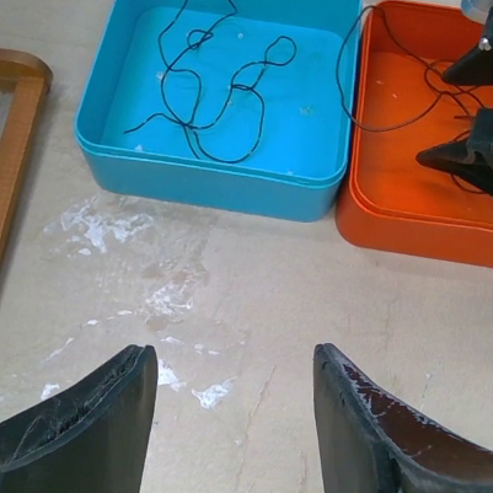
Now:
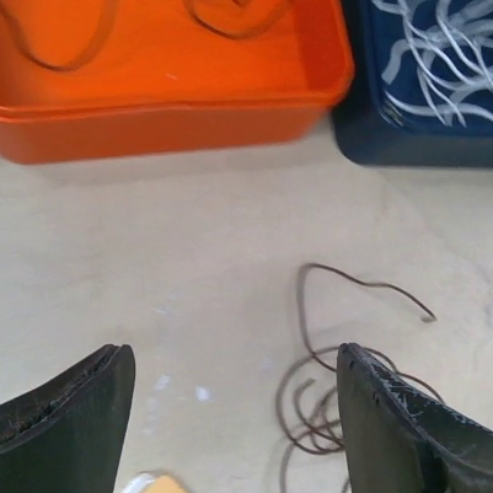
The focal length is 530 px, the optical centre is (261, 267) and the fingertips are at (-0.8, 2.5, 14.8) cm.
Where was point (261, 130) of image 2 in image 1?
out of view
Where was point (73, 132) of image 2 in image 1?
[407, 231]
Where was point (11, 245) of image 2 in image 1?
[335, 296]
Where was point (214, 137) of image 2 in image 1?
out of view
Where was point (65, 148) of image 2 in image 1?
[393, 240]
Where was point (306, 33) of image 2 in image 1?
out of view
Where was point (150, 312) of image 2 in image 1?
[420, 373]
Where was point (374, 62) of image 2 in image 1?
out of view
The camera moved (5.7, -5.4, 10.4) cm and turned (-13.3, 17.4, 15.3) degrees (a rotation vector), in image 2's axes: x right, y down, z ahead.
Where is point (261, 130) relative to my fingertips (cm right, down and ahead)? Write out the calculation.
Same point in image 1: out of view, so can't triangulate
Depth ~ 28.7 cm
Right of the camera = (x - centre x) * depth / focal length = (261 - 261) * 28.7 / 530 = 0.0 cm
Down from the camera = (y - centre y) * depth / focal length = (130 - 267) * 28.7 / 530 = -7.4 cm
Offset = (right, down, depth) - fingertips = (0.0, -7.4, 28.7) - (-0.8, 2.5, 14.8) = (0.8, -9.9, 13.9) cm
Between the fingers? no
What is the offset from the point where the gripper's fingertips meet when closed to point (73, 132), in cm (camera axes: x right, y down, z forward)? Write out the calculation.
Same point in image 1: (407, 231)
Lens distortion: small
Without the rotation = (407, 231) rotated by (13.3, -17.4, -15.3) degrees = (215, 90)
Parallax in x = 215 - 73 = 142 px
Pixels from centre = 215 - 261 = -46 px
Depth = (focal length * move right - pixels from centre * move ahead) / parallax = (530 * 5.7 - (-46) * 10.4) / 142 = (3021 - (-478.4)) / 142 = 3499.4 / 142 = 24.6 cm
Right of the camera = (x - centre x) * depth / focal length = (73 - 261) * 24.6 / 530 = -8.7 cm
Down from the camera = (y - centre y) * depth / focal length = (132 - 267) * 24.6 / 530 = -6.3 cm
Offset = (right, down, depth) - fingertips = (-8.7, -6.3, 24.6) - (-0.8, 2.5, 14.8) = (-7.9, -8.8, 9.8) cm
Between the fingers? no
